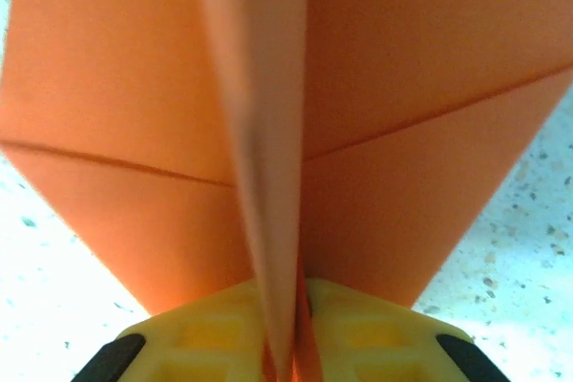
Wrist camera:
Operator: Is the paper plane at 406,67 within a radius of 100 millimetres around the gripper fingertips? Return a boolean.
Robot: True
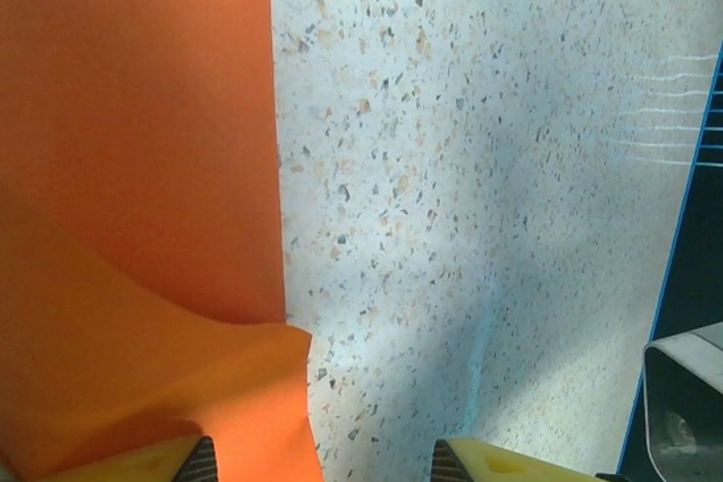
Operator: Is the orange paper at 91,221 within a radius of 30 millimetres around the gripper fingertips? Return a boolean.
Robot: False
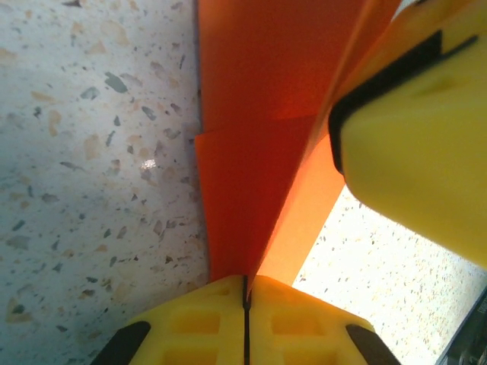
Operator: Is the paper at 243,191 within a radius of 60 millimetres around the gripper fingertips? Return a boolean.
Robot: True
